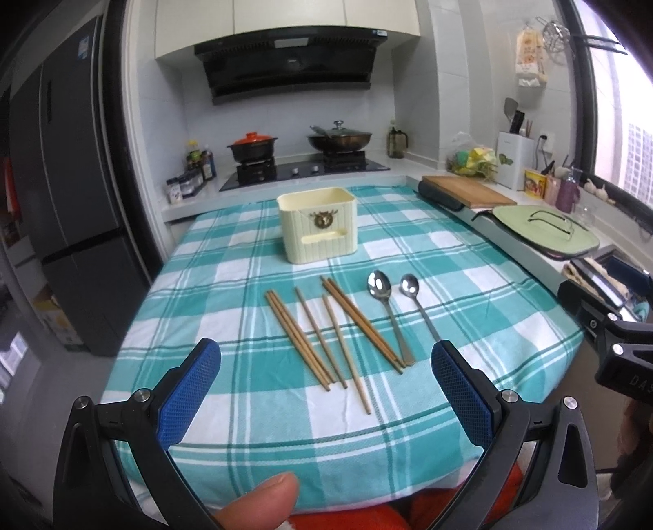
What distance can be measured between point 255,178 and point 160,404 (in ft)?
3.696

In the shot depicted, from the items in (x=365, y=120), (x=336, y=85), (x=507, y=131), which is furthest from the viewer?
(x=365, y=120)

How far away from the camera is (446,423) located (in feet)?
0.742

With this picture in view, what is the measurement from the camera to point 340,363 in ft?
1.062

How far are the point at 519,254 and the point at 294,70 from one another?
1268 millimetres

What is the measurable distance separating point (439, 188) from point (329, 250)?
48.0 cm

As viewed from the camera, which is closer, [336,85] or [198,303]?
[198,303]

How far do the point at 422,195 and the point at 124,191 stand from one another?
113.7 centimetres

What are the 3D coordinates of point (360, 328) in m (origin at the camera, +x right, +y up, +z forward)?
(0.054, -0.089, 0.373)

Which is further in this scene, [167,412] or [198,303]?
[198,303]

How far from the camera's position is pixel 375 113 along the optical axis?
130.0 centimetres

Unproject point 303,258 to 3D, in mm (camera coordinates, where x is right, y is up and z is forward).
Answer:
(-46, 24, 536)

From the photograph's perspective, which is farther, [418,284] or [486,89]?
[486,89]

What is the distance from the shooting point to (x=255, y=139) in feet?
3.329

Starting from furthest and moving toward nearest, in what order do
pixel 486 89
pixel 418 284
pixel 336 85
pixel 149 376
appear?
pixel 336 85, pixel 486 89, pixel 418 284, pixel 149 376

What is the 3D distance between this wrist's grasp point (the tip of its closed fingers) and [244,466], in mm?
210

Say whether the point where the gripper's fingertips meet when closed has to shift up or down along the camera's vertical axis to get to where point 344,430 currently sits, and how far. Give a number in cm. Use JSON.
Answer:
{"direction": "down", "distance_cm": 14.4}

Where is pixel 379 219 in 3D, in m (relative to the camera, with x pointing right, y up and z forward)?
(0.163, 0.149, 0.719)

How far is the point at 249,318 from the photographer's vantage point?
16.11 inches

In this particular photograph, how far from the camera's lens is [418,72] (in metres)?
0.925

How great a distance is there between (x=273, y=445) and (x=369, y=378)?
14.7 centimetres

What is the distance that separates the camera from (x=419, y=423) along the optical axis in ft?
0.765

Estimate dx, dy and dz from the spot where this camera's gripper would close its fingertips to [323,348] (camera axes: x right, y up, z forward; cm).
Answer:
(-0.1, -7.8, 21.6)

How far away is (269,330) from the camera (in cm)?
38.5

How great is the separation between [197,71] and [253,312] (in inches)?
57.45

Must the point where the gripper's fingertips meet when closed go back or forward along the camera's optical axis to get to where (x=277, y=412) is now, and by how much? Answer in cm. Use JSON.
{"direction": "forward", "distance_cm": 13.3}

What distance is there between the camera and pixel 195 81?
3.272ft
